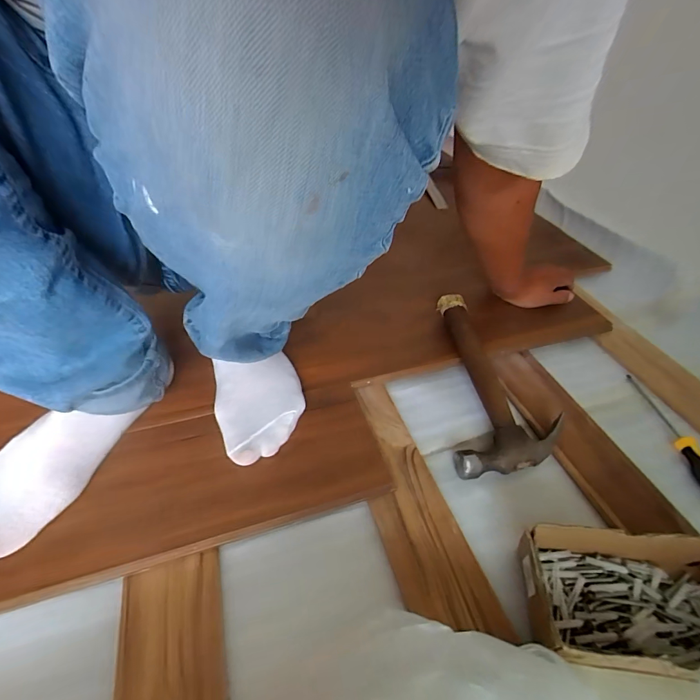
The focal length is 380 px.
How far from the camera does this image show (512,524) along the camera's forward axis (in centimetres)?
39.5

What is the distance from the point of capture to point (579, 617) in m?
0.308

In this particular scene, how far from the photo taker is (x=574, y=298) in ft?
2.103

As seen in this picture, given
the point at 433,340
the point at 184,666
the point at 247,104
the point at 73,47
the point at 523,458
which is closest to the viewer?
the point at 247,104

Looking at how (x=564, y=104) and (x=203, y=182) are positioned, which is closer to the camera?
(x=203, y=182)

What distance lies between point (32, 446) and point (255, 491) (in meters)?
0.220

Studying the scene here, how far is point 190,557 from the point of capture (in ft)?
1.159

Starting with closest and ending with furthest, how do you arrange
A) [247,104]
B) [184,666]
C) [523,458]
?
1. [247,104]
2. [184,666]
3. [523,458]

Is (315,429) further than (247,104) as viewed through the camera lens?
Yes

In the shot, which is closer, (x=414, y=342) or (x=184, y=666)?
(x=184, y=666)

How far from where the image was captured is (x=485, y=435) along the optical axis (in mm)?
458

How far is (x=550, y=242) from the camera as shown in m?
0.830

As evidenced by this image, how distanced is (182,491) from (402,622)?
241 mm

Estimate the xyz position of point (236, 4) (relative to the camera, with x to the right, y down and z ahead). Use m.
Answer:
(-0.028, -0.085, 0.100)

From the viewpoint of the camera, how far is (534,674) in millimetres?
233

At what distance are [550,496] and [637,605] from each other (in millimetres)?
124

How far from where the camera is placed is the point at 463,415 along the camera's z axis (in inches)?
19.20

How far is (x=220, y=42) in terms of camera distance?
0.105 m

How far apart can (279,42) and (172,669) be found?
403mm

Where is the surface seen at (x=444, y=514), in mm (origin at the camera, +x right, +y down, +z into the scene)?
(99, 174, 383)

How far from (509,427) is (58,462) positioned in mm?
471

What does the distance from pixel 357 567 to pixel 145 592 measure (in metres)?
0.191

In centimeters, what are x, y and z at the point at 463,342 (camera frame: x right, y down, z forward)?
(16.5, -0.9, 54.2)
